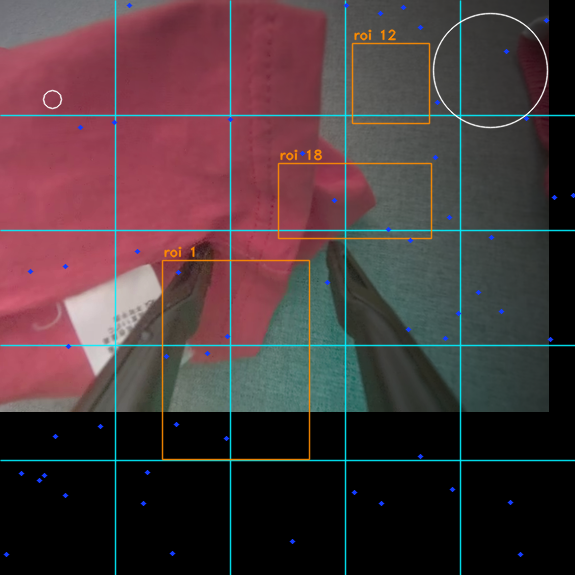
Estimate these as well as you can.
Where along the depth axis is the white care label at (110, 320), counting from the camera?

7.9 cm.

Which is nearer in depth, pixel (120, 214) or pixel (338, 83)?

Pixel (120, 214).

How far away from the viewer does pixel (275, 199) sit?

8.5 cm.

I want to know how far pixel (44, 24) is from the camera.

26.0 cm.

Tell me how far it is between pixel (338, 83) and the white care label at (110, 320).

16.1 cm.

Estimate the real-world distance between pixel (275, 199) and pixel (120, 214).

4.5 cm.

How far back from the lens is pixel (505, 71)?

16.0 cm.

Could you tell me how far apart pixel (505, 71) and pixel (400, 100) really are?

6.2 cm.

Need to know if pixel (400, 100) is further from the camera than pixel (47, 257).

Yep.

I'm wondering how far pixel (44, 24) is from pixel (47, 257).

30.5 cm.

